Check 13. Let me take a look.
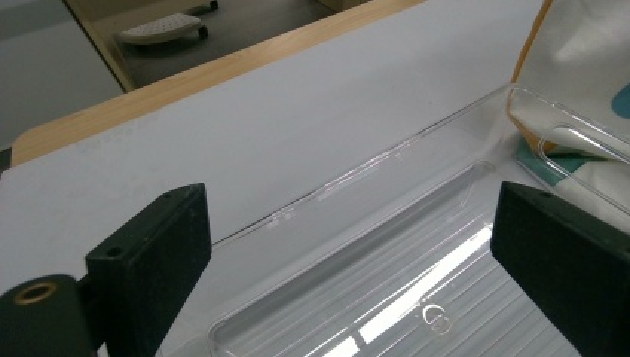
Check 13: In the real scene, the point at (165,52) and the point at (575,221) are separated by 1936 mm, point to point.
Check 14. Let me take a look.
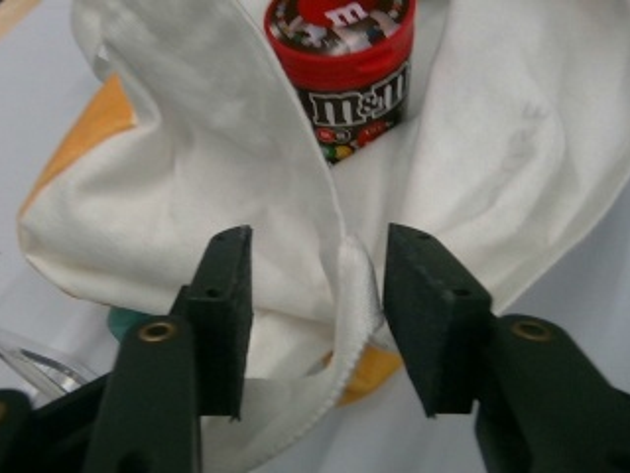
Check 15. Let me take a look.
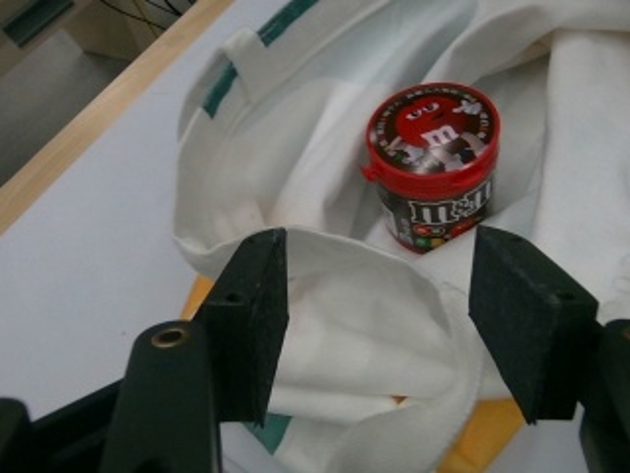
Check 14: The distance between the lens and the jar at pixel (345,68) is 170 mm.
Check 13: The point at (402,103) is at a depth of 331 mm.
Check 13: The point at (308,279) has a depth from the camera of 223 mm.
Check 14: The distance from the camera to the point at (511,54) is 181 mm.
